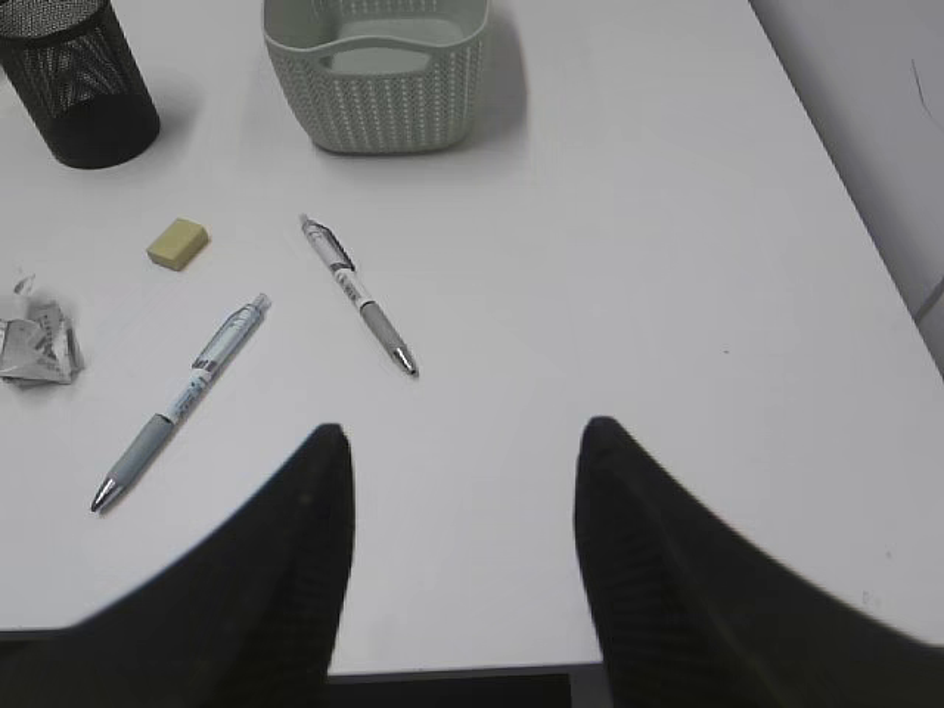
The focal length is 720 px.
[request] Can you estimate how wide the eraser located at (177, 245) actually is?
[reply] That'd be about 34 millimeters.
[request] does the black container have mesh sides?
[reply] yes, it does
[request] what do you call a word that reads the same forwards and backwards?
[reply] a palindrome
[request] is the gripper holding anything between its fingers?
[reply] no, there's nothing between the fingers.
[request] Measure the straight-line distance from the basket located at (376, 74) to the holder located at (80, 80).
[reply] ~191 millimeters
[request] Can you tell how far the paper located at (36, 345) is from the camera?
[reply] It's 395 millimeters away.
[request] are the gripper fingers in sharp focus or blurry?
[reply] blurry
